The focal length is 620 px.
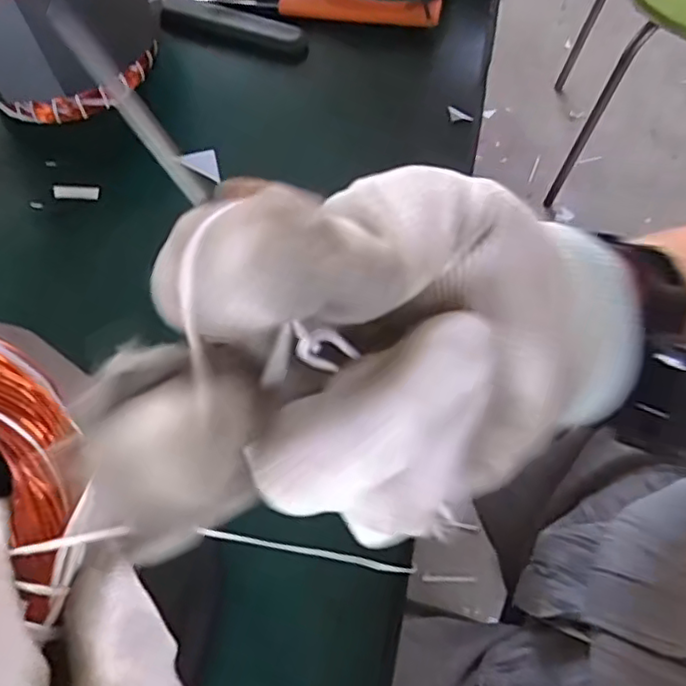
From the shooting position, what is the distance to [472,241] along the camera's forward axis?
0.138 m

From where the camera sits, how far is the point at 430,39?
43.2 cm

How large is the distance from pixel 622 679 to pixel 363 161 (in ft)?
1.114

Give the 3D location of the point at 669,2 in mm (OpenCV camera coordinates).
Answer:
(536, -563, 1015)

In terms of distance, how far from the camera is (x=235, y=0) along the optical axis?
0.455m

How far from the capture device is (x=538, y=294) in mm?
149

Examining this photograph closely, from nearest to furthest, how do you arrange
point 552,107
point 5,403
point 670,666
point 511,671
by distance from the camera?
point 5,403 → point 670,666 → point 511,671 → point 552,107

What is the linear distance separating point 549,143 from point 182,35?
1.225 meters

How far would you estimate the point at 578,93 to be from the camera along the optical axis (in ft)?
5.028

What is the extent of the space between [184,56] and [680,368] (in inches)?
15.18

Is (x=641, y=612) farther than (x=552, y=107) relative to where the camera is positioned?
No

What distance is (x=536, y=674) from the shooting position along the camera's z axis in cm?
42.7

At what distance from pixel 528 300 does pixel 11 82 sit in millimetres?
360

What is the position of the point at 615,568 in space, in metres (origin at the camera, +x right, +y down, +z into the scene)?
(0.144, 0.118, 0.357)

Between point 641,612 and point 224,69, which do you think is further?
point 224,69

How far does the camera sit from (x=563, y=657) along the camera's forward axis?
417mm

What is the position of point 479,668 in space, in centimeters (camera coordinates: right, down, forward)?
(9.2, 22.1, 46.0)

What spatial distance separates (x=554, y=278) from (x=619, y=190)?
146.7 cm

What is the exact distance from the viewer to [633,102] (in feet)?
4.957

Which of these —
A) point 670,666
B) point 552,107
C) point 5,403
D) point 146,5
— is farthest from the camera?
point 552,107

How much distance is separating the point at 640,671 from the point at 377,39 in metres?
0.402

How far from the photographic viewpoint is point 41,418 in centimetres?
17.8

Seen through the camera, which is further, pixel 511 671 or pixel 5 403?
pixel 511 671
